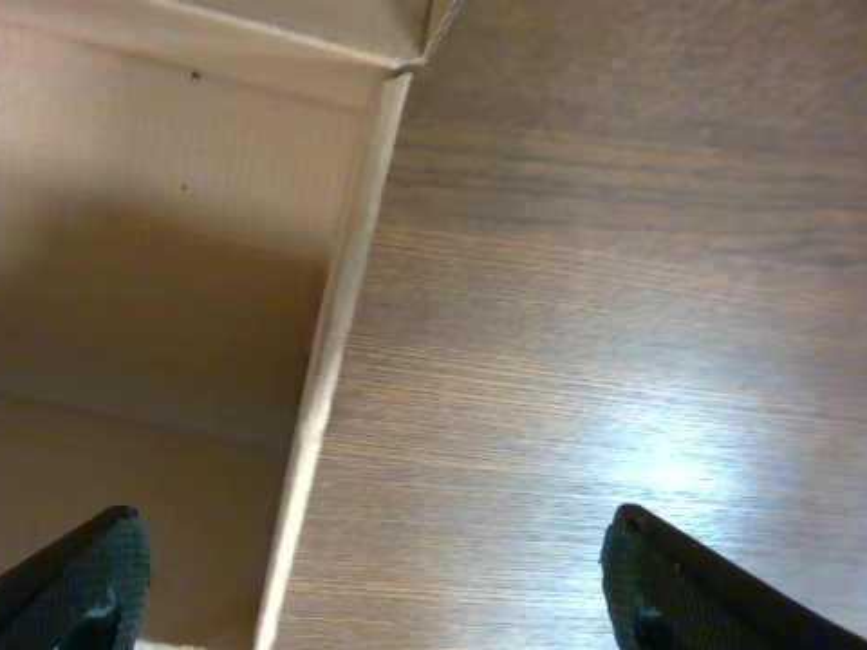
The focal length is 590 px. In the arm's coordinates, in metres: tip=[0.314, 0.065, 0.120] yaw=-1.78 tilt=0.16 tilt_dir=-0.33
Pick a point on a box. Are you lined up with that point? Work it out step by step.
Box: at (94, 179)
Going straight down, the gripper lands at: (374, 316)
Gap right in the image ≈ -0.095 m
Gap up in the image ≈ 0.048 m
Image right, in the arm's axes = (cos(yaw), sin(yaw)) = (cos(-1.78), sin(-1.78)) = (-0.208, -0.978)
Image up, in the arm's axes = (-sin(yaw), cos(yaw)) = (0.978, -0.208)
Move = gap right × image right + gap up × image up = -0.095 × (-0.208, -0.978) + 0.048 × (0.978, -0.208) = (0.067, 0.083) m
New position = tip + move = (0.314, 0.065) + (0.067, 0.083) = (0.381, 0.148) m
Distance to move = √(0.067² + 0.083²) = 0.107 m
Lined up (within 0.02 m)? 0.107 ≥ 0.02, so no
